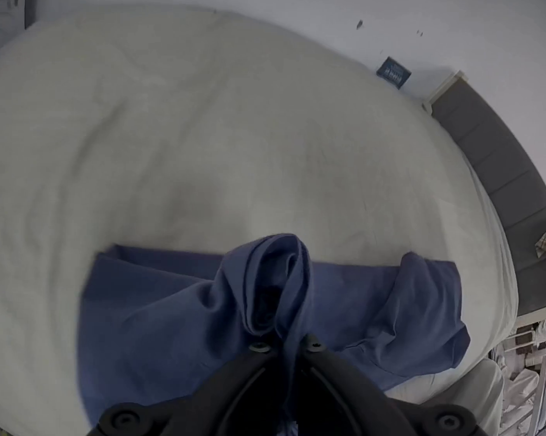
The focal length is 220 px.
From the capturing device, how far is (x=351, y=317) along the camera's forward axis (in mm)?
202

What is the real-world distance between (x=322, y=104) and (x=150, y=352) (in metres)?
0.462

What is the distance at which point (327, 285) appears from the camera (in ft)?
0.687

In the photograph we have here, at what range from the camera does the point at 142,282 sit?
0.475 feet

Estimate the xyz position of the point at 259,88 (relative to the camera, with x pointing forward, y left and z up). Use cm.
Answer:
(34.4, 2.5, 22.5)

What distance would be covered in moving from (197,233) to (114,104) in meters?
0.217

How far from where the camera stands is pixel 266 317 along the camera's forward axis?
10.2cm

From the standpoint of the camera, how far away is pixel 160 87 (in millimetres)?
259

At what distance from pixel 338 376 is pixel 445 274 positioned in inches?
11.72

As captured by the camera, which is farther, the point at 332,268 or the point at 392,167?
the point at 392,167

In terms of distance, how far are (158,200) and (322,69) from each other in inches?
22.44

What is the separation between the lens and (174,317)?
12.4cm

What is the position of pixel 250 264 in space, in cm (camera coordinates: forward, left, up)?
(10.6, 1.1, -2.3)

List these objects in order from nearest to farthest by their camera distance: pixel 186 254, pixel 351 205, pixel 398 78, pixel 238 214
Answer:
pixel 186 254, pixel 238 214, pixel 351 205, pixel 398 78

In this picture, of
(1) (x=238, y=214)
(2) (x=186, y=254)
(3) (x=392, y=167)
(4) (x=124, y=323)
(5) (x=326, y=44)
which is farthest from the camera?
(5) (x=326, y=44)

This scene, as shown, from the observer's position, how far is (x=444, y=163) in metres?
0.560

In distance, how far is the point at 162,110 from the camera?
0.241 metres

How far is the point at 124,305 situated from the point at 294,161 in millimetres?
250

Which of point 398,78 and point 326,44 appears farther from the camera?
point 398,78

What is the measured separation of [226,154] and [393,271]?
252mm

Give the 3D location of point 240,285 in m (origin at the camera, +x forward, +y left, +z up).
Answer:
(0.102, 0.016, -0.032)

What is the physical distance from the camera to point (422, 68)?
82.2 cm

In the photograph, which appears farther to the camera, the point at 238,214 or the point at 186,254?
the point at 238,214
